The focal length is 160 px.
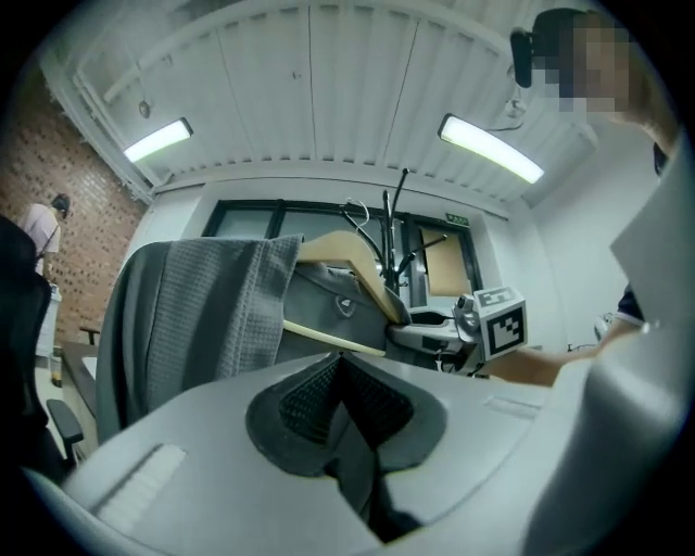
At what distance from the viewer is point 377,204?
74.99 inches

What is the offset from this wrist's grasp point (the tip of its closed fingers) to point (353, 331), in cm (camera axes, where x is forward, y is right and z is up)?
(9.4, 0.5, -2.1)

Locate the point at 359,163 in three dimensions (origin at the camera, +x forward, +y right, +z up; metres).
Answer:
(1.659, 0.188, 1.263)

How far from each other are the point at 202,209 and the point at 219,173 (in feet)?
1.68

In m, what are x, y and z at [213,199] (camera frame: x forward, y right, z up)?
(1.769, -1.765, 1.017)

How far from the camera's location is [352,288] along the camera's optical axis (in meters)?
0.22

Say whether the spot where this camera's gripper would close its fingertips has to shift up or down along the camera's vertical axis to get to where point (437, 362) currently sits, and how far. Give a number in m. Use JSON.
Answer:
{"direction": "down", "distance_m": 0.085}

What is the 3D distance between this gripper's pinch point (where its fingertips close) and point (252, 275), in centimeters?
11.0

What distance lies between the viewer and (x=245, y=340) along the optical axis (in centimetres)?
11.9

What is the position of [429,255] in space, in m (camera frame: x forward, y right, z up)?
(1.789, 1.008, 0.215)

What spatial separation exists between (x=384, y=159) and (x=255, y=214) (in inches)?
68.11

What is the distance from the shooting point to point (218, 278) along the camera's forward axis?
0.13 m

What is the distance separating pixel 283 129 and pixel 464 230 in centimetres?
254.1

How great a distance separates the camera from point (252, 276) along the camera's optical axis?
0.459ft

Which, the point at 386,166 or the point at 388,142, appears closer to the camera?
the point at 388,142

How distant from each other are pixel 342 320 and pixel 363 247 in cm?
10.7

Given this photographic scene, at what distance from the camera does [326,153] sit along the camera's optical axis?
1564 mm

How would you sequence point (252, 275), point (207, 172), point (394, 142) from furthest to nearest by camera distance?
1. point (207, 172)
2. point (394, 142)
3. point (252, 275)

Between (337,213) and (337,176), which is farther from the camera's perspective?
(337,213)

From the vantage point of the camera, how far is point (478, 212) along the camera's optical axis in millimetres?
1732

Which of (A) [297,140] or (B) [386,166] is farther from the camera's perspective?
(B) [386,166]

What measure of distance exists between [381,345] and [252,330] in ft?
0.57

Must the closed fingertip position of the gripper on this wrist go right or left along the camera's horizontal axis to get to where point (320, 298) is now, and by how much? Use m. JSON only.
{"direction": "left", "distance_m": 0.035}

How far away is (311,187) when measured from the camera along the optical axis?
1.74m

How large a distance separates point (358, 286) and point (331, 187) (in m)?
1.81

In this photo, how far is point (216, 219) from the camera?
1853 millimetres

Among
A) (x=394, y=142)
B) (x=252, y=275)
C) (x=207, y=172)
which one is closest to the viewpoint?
(x=252, y=275)
